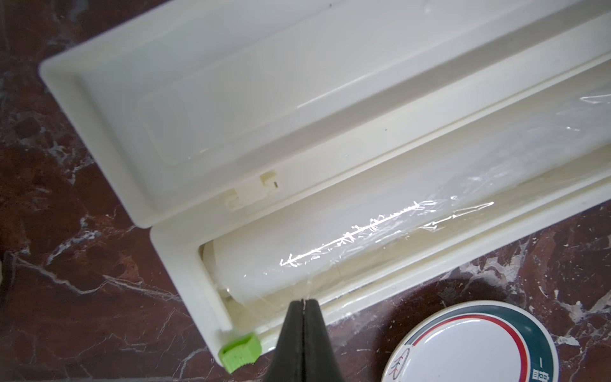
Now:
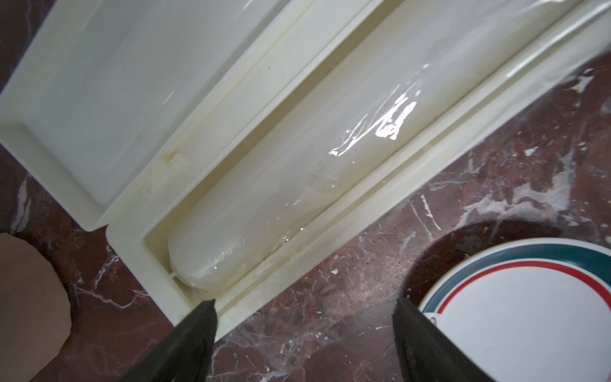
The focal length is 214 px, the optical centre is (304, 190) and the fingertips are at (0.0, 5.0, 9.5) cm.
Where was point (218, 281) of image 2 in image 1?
[260, 297]
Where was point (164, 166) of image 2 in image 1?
[260, 185]
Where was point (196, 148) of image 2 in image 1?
[289, 176]
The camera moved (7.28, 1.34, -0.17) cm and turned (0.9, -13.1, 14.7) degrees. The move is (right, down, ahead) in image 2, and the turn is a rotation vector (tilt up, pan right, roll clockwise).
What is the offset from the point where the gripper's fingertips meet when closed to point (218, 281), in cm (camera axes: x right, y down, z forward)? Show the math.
Match in image 1: (260, 297)
Lens distortion: small
With the camera's turn undone = (260, 297) rotated by (-0.9, 13.1, -14.7) degrees = (338, 302)
Parallax in x = 338 - 218 = 120 px
Pixels from centre = 338 - 304 = 34 px
Depth = (focal length × move right - pixels from centre × move ahead) / parallax = (214 × 7.28 - 34 × (-0.17)) / 120 = (1557.92 - (-5.78)) / 120 = 1563.7 / 120 = 13.0 cm
Right of the camera ≈ -5.3 cm
Down from the camera ≈ 5.2 cm
From the fingertips = (right, down, depth) - fingertips = (-5.3, 5.2, 13.0) - (0.0, 5.0, 9.5) = (-5.3, 0.2, 3.5) cm
Would closing now pinch that exact spot? no
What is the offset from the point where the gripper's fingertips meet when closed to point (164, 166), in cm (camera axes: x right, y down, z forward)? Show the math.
Match in image 1: (260, 185)
Lens distortion: small
With the camera's turn undone = (260, 185) rotated by (-0.9, 13.1, -14.7) degrees = (310, 193)
Parallax in x = 310 - 164 = 146 px
Pixels from centre = 310 - 304 = 6 px
Depth = (focal length × move right - pixels from centre × move ahead) / parallax = (214 × 7.28 - 6 × (-0.17)) / 146 = (1557.92 - (-1.02)) / 146 = 1558.94 / 146 = 10.7 cm
Right of the camera = (x - centre x) × depth / focal length = (164 - 304) × 10.7 / 214 = -7.0 cm
Down from the camera = (y - centre y) × depth / focal length = (166 - 190) × 10.7 / 214 = -1.2 cm
From the fingertips = (right, down, depth) - fingertips = (-7.0, -1.2, 10.7) - (0.0, 5.0, 9.5) = (-7.0, -6.2, 1.2) cm
Would closing now pinch that exact spot? no
